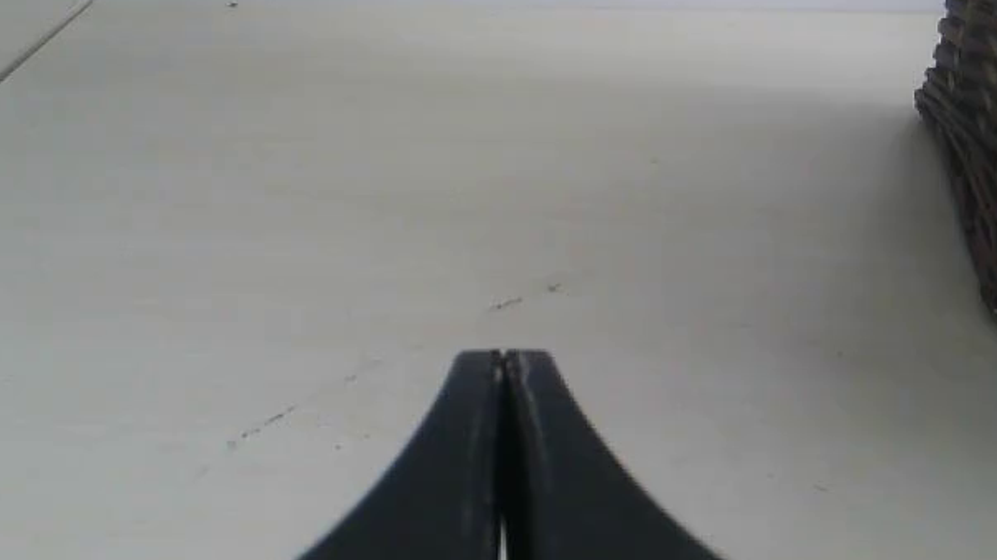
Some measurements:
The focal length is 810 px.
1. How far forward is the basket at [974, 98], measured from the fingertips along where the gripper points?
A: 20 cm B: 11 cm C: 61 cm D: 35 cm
D
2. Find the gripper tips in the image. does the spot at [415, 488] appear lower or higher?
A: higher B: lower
B
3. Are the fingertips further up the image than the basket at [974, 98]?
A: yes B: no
B
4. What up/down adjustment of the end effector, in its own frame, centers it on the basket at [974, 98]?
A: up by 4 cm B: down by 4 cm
B
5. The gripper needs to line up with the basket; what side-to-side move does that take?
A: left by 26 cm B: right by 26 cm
B
